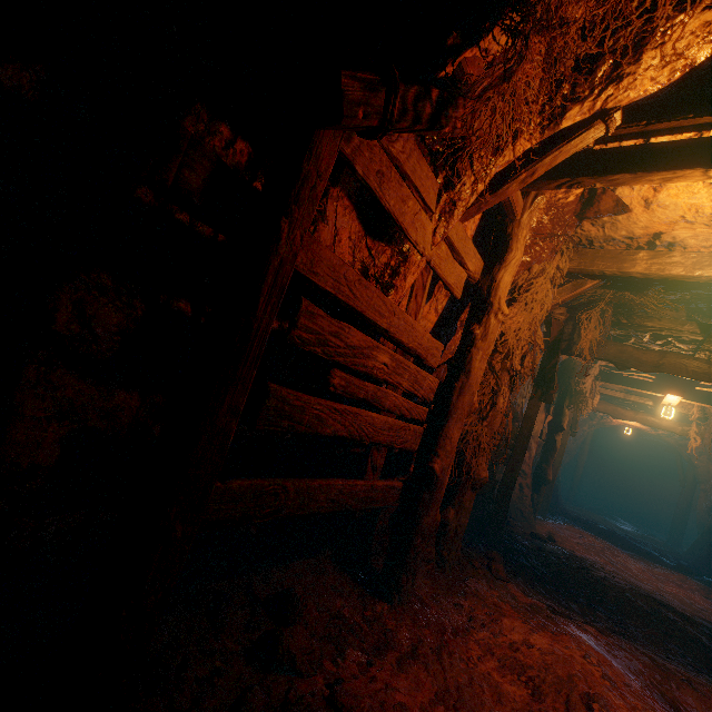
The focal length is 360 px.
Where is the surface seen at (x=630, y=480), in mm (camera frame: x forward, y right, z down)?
(20906, 16104, 7285)

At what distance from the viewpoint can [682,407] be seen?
9.70 m

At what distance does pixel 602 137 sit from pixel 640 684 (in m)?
4.83

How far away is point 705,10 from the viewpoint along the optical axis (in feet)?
6.80

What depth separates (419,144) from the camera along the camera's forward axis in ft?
8.46

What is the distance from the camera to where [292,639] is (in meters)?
2.19

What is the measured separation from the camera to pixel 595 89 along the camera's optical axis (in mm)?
2506

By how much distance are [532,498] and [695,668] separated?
16.0ft

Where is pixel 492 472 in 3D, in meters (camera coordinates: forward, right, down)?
(7.16, 2.74, 2.34)

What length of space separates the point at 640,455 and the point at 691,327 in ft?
67.0

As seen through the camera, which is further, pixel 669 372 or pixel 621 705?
pixel 669 372

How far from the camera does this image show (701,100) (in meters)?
2.47

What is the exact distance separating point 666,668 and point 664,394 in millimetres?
6856

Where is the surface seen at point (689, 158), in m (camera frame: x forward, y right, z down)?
(2.69, 2.52, -1.49)

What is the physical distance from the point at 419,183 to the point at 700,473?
19894 mm

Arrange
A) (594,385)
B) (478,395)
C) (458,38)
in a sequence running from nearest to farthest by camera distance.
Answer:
(458,38) < (478,395) < (594,385)

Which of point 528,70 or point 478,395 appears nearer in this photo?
point 528,70

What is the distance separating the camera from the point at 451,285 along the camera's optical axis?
319cm

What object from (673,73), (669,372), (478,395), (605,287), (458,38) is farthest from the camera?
(669,372)

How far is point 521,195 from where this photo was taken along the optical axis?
11.9ft

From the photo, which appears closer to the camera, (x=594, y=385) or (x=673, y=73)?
(x=673, y=73)

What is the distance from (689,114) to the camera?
2486 millimetres

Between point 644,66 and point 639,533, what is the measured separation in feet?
62.8
